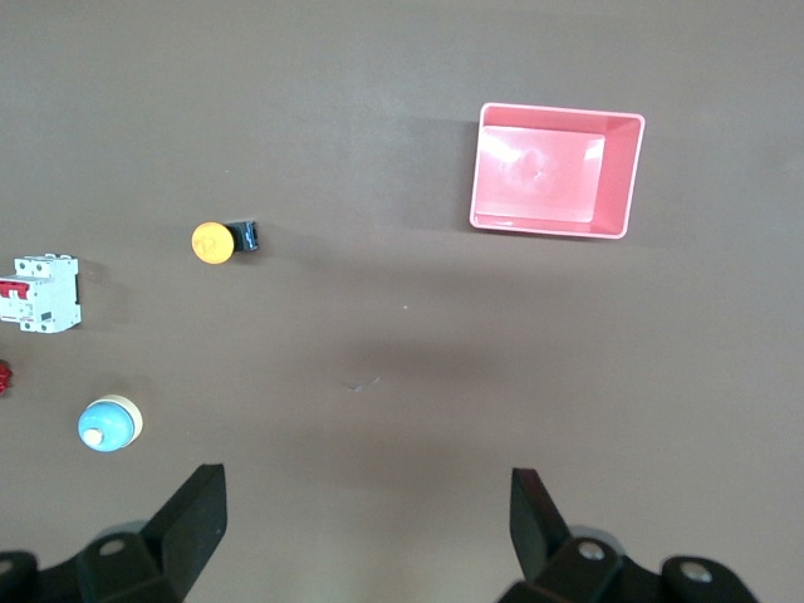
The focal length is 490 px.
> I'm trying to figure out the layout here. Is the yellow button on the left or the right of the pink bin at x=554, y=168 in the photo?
left
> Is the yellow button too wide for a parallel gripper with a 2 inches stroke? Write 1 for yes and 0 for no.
0
